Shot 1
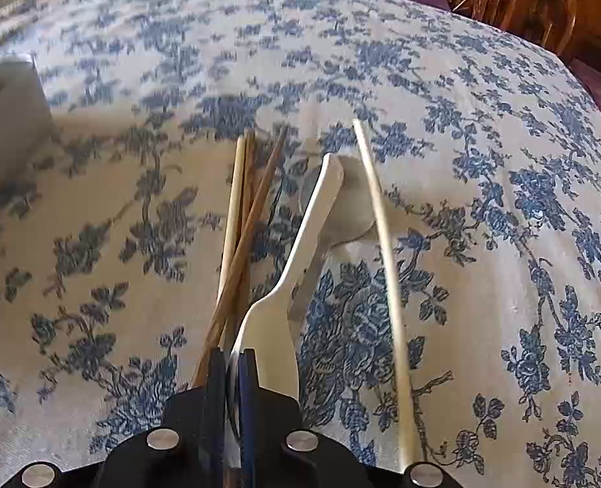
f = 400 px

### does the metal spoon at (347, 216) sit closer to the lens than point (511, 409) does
no

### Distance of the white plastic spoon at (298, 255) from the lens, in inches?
6.6 inches

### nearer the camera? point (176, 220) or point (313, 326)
point (313, 326)

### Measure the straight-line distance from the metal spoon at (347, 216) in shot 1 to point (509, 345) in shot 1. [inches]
4.2 inches

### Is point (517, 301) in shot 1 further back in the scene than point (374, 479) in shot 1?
yes

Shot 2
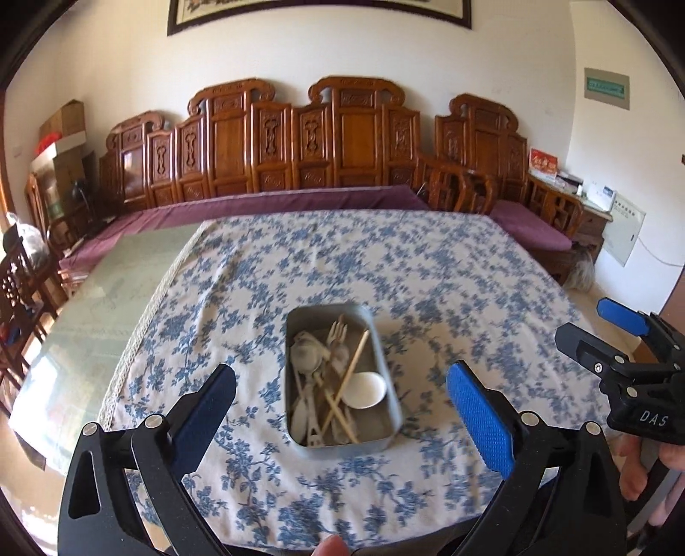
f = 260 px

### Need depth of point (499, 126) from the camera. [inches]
47.0 inches

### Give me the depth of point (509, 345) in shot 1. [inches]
6.7 inches

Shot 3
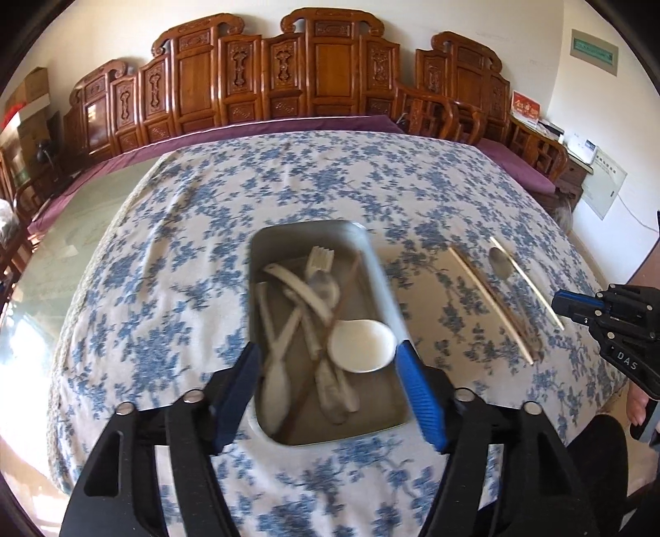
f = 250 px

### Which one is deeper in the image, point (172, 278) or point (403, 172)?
point (403, 172)

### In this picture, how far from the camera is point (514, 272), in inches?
12.2 inches

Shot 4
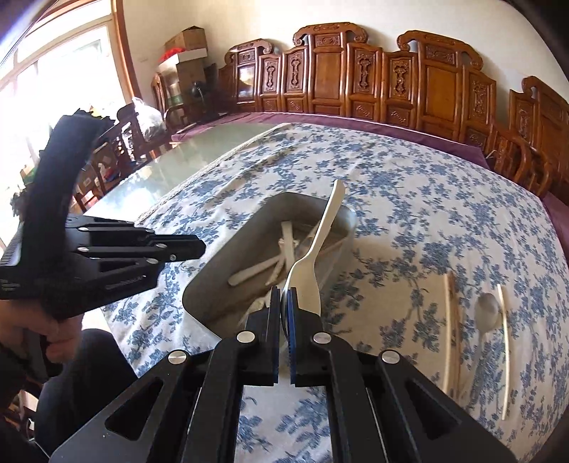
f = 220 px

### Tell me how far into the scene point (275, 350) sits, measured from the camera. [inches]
3.0 inches

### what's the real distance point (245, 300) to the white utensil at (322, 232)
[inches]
5.4 inches

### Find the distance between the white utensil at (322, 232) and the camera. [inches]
6.5 inches

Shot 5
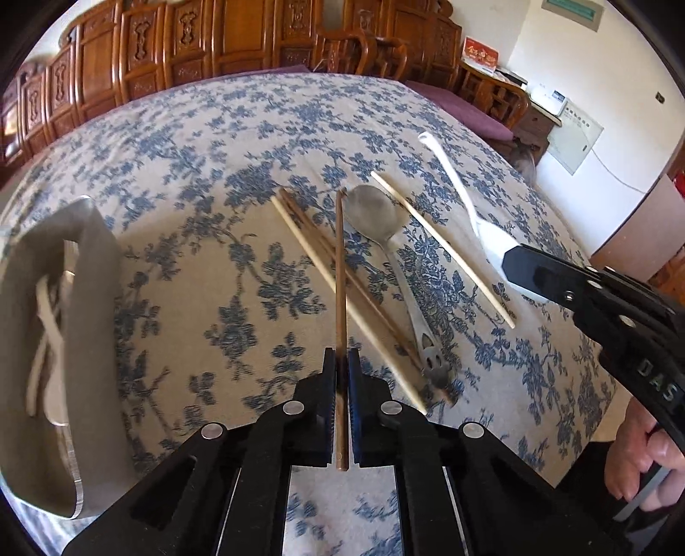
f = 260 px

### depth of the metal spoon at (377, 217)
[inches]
7.8 inches

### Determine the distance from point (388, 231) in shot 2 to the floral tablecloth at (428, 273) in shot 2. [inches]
8.1 inches

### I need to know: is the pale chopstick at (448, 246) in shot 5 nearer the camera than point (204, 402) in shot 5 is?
no

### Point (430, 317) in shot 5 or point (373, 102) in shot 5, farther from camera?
point (373, 102) in shot 5

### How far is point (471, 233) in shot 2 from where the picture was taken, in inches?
28.2 inches

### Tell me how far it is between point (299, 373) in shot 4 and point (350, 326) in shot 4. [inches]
6.7 inches

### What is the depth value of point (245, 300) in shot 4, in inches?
9.9 inches

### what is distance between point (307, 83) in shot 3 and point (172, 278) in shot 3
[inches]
47.0 inches

